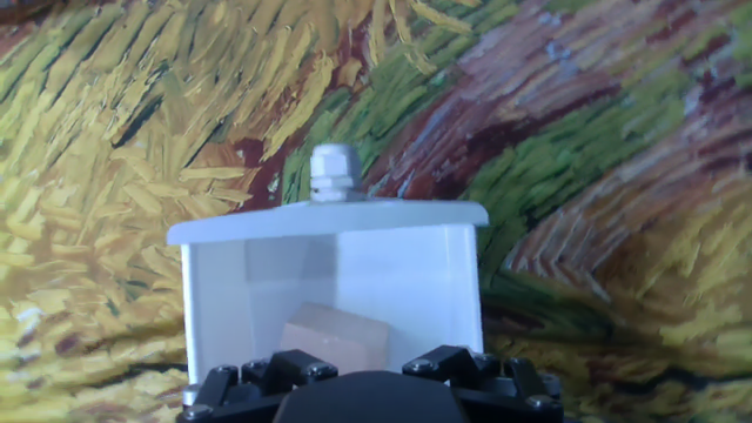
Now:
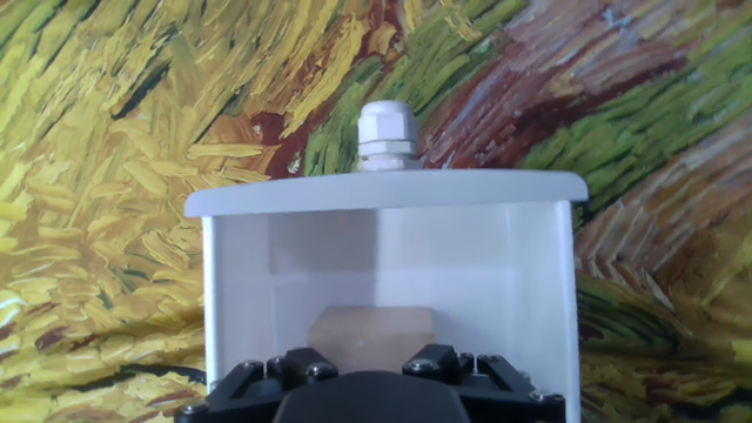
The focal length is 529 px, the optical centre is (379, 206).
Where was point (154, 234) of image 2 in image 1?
[152, 248]
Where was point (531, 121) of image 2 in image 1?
[481, 143]
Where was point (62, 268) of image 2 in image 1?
[73, 280]
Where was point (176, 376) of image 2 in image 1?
[177, 372]
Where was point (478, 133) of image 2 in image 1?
[434, 154]
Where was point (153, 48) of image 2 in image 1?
[147, 84]
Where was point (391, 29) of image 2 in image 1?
[358, 64]
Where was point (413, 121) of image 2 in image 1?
[355, 160]
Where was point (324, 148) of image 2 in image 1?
[300, 169]
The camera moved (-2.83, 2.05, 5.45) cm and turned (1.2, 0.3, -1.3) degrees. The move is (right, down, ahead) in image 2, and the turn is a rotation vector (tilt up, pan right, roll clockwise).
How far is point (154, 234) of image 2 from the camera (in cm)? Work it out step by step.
In image 1: (152, 248)
Lens distortion: small
With the camera's turn undone = (152, 248) rotated by (-1.2, -0.3, 1.3) degrees = (147, 254)
Parallax in y = 254 - 234 = 20 px
Pixels from centre = 254 - 206 = 48 px
Depth = (focal length * move down - pixels from centre * move ahead) / parallax = (529 * 2.05 - 48 * 5.45) / 20 = (1084.45 - 261.6) / 20 = 822.85 / 20 = 41.1 cm
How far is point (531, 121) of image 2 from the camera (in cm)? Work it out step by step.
In image 1: (481, 143)
Lens distortion: small
With the camera's turn undone = (481, 143) rotated by (-1.2, -0.3, 1.3) degrees = (479, 157)
Parallax in x = 479 - 531 = -52 px
Pixels from centre = 479 - 379 = 100 px
Depth = (focal length * move right - pixels from centre * move ahead) / parallax = (529 * (-2.83) - 100 * 5.45) / (-52) = (-1497.07 - 545) / (-52) = -2042.07 / (-52) = 39.3 cm
